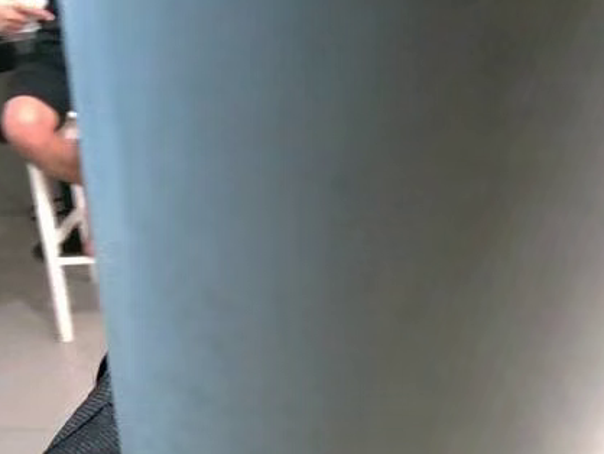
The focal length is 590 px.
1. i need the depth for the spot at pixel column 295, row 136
4.0 cm
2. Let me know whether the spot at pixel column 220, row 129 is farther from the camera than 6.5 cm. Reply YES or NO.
NO
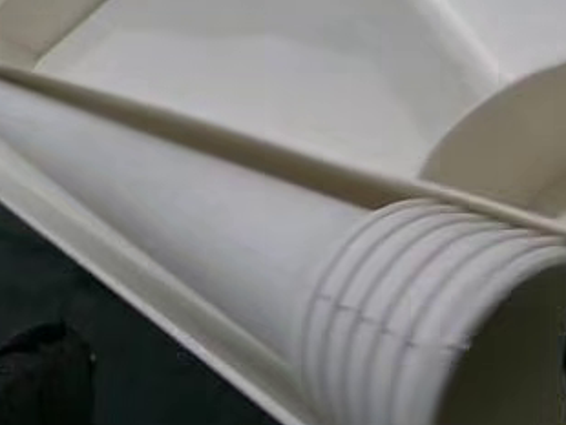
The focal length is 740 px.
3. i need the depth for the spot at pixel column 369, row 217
11.7 cm
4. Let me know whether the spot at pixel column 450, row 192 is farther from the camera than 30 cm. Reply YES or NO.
NO
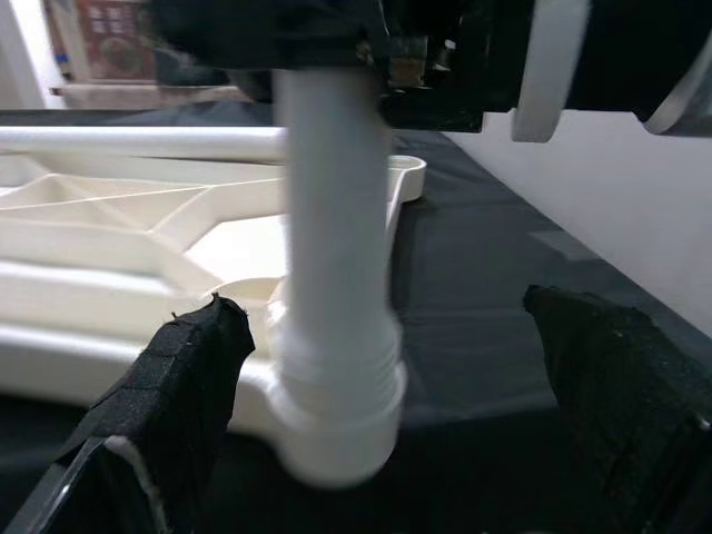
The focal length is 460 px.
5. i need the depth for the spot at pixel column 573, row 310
8.8 cm
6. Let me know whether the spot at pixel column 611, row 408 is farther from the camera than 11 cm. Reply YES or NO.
NO
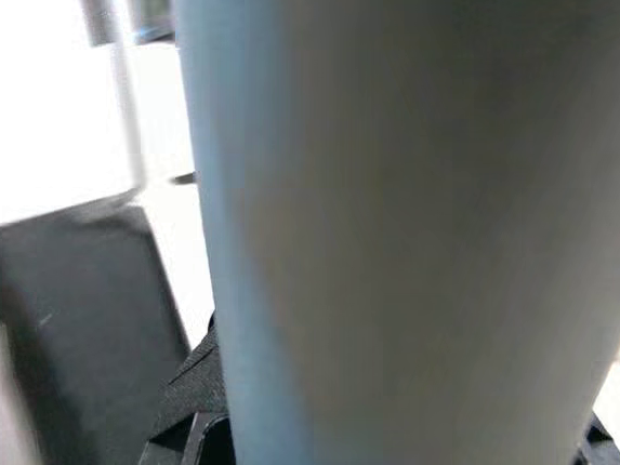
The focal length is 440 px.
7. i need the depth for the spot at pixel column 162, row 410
6.8 cm
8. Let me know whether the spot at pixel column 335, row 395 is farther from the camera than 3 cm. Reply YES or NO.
YES
